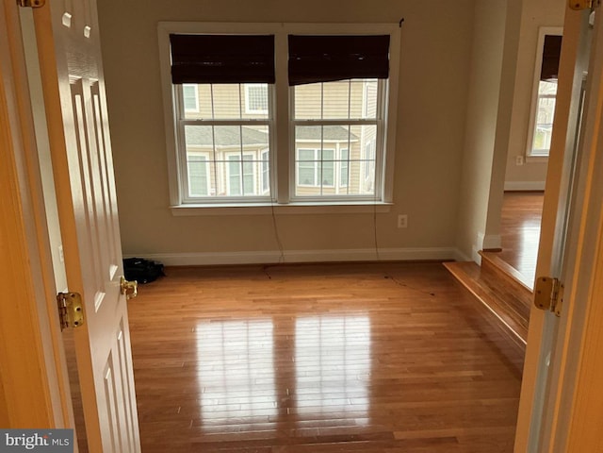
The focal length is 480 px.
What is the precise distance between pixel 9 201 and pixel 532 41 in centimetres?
640

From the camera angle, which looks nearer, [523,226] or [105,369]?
[105,369]

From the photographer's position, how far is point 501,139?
378 centimetres

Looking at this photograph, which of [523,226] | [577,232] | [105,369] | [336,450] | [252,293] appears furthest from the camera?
[523,226]

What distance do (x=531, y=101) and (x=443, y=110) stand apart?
2526 mm

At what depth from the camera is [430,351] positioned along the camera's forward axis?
2.96 m

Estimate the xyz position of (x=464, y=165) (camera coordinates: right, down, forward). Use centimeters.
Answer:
(149, -56, 439)

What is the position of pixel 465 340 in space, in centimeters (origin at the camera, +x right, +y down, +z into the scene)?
(107, 74, 310)

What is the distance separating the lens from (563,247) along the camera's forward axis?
117 centimetres

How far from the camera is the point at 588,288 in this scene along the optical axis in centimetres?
105

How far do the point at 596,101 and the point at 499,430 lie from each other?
1761mm

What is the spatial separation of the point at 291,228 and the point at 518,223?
2.34 meters

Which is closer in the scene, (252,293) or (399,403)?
(399,403)

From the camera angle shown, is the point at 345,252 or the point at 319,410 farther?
the point at 345,252

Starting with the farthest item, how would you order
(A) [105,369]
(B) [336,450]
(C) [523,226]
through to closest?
(C) [523,226], (B) [336,450], (A) [105,369]

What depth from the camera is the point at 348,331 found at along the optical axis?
323 cm

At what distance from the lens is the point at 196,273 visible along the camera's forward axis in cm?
436

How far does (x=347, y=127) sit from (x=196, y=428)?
295 centimetres

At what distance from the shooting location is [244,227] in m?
4.45

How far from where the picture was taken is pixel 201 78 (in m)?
4.04

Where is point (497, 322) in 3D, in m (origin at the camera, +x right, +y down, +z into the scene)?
(1.33, 0.65, 3.24)

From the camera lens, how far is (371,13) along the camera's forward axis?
158 inches

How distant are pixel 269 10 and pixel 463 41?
1.67 meters
